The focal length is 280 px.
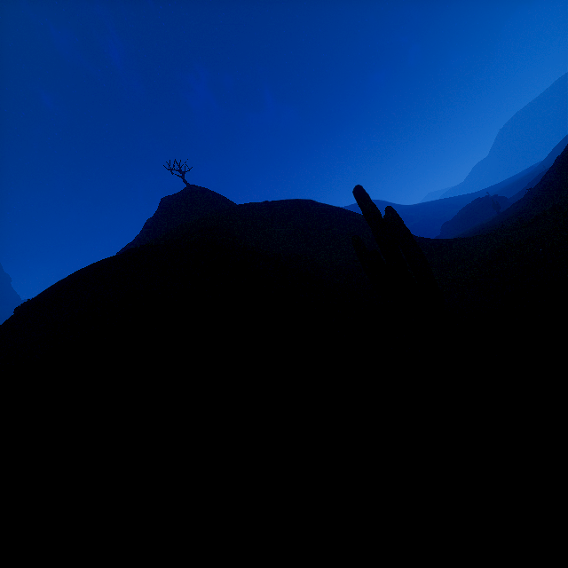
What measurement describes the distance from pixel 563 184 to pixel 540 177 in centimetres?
5748

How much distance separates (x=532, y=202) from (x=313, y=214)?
790 inches

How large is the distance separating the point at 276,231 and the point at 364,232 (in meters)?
7.48

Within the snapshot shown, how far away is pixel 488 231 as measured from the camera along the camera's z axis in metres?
27.6

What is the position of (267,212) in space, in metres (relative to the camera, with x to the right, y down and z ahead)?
(-1.45, -6.31, 25.08)

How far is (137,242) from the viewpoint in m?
30.5

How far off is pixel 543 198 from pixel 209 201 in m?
30.9

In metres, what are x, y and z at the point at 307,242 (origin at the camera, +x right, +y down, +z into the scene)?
(2.02, -3.54, 24.39)

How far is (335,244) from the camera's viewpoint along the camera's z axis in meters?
23.0

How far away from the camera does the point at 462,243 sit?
1998 cm

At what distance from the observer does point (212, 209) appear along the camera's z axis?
29.9m

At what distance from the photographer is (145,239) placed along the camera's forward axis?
30.6 meters

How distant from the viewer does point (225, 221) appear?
65.3 ft

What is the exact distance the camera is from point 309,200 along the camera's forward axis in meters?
27.5

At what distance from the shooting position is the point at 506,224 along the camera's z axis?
2520 cm

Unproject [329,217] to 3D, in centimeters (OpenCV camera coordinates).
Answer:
(424, -613, 2633)
